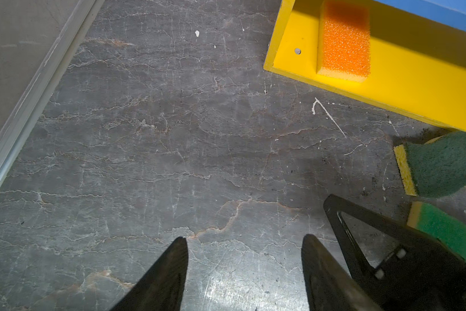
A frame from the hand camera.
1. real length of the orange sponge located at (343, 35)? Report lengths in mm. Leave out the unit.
112
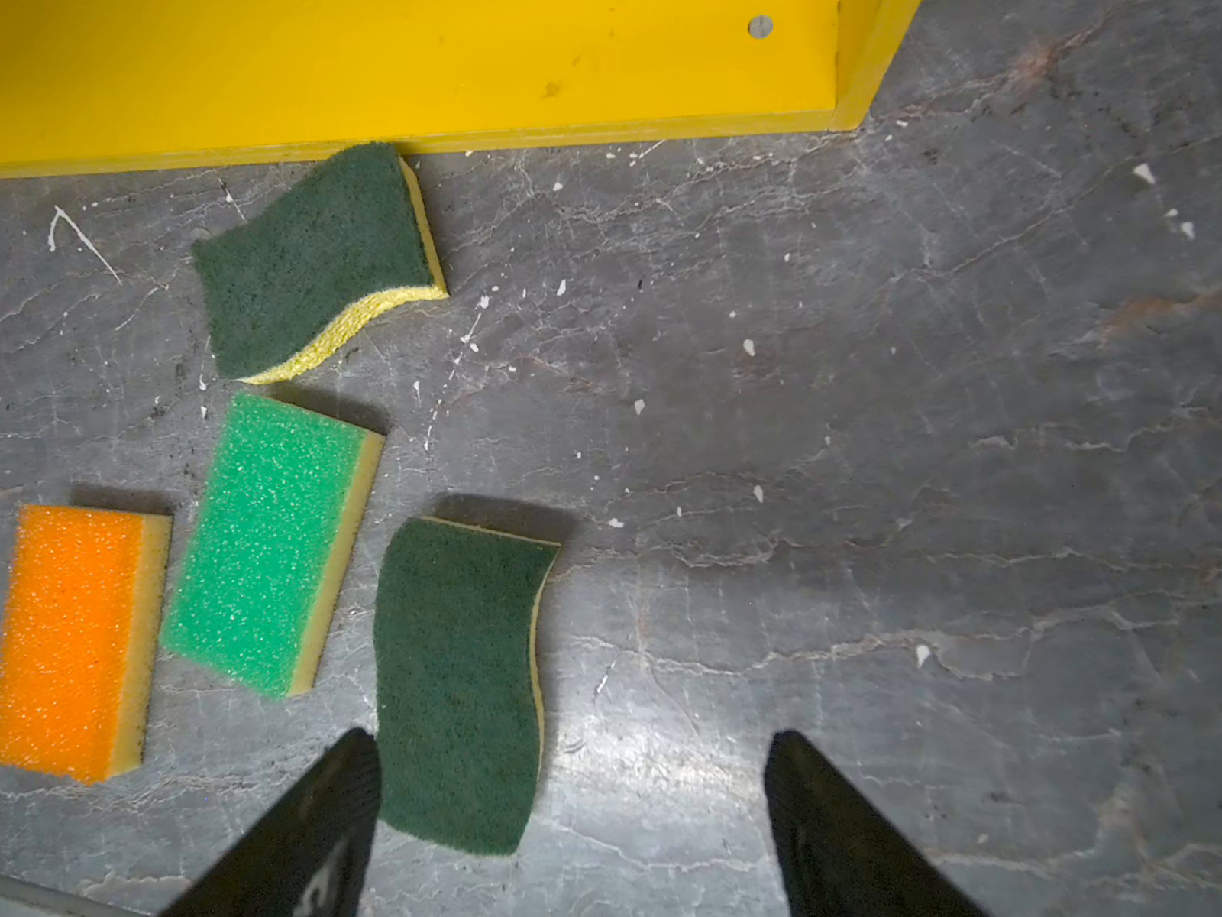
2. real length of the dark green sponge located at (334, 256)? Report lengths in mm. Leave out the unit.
114
